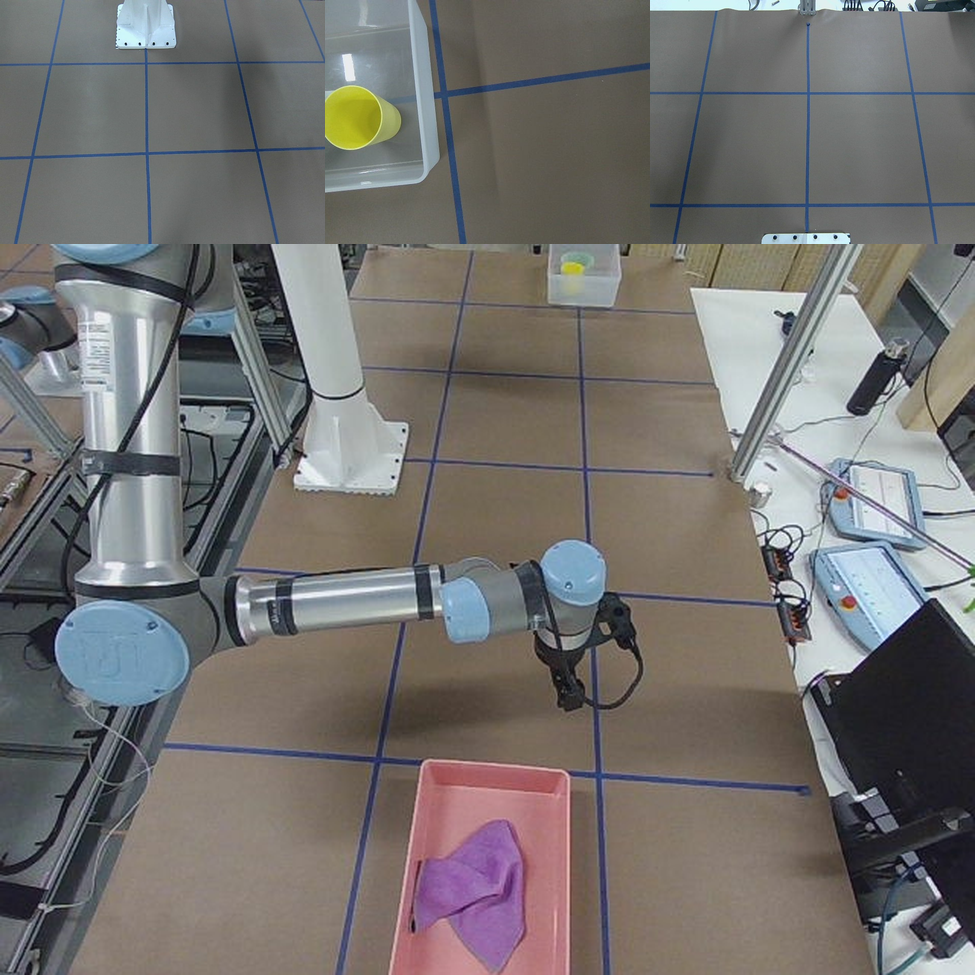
Does the cup seen at 355,117 sit beyond the 600mm mark from the camera? Return JSON. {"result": false}
Report the depth value at the spot at pixel 543,204. Measure in millimeters. Return JSON. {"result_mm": 349}
I want to know how far the spot at pixel 491,147 is from the camera. Measure in millimeters. Return JSON. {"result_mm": 354}
the depth at the spot at pixel 537,157 in millimeters? Return JSON. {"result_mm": 352}
Tell me how far into the scene the spot at pixel 577,41 sits, measured from the camera. Measure in millimeters. Return JSON. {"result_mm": 358}
